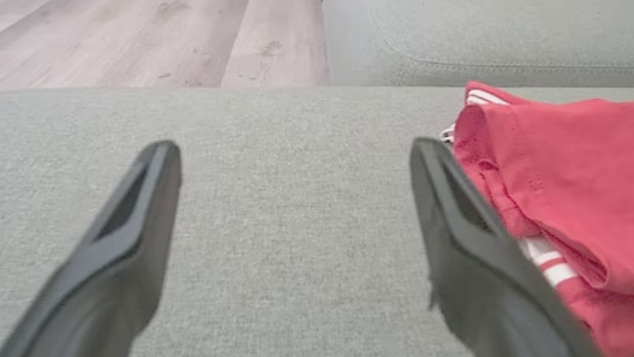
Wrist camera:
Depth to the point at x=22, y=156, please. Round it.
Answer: Approx. 36 cm
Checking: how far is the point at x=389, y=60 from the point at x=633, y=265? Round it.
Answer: Approx. 48 cm
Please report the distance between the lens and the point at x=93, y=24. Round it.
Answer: Approx. 175 cm
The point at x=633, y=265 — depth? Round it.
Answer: Approx. 23 cm
